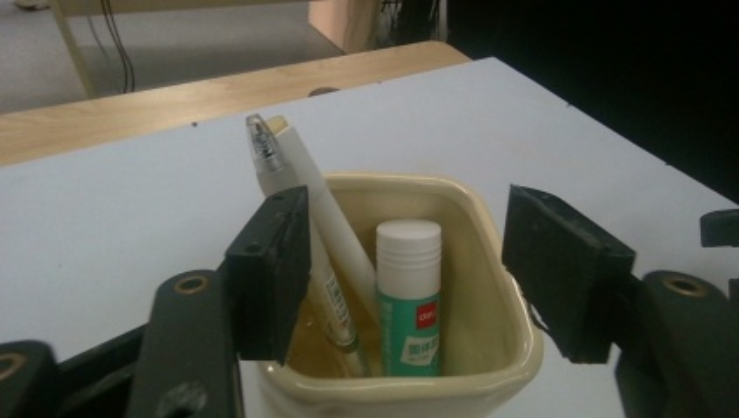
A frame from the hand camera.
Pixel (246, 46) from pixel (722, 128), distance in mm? 1841 millimeters
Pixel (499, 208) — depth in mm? 309 millimeters
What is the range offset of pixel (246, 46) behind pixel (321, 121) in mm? 1514 millimeters
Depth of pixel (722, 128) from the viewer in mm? 687 millimeters
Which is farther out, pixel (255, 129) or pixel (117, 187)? pixel (117, 187)
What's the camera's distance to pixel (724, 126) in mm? 685 millimeters
